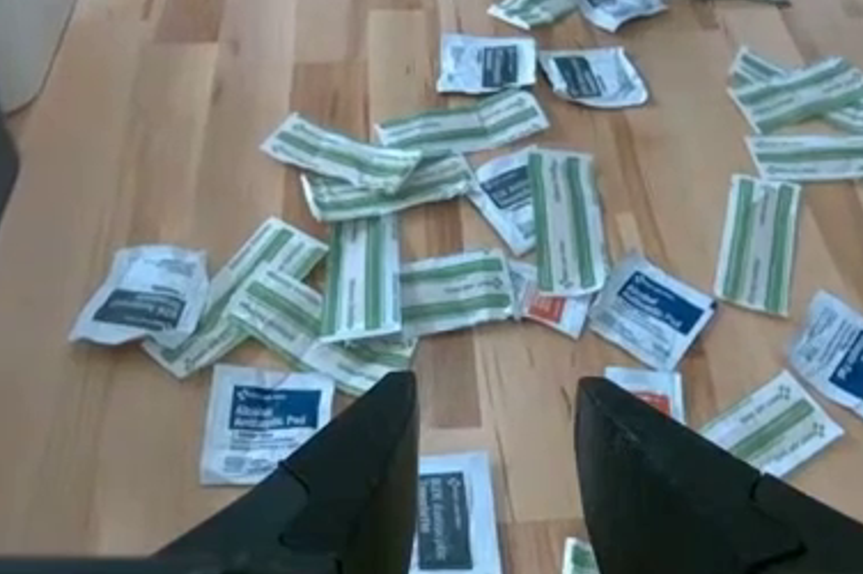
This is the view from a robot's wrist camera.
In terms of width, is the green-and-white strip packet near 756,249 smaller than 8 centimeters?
yes
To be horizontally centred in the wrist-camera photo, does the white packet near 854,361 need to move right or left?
left
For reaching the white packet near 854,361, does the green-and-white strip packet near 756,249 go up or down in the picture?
down
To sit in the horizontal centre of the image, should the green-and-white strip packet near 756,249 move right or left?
left
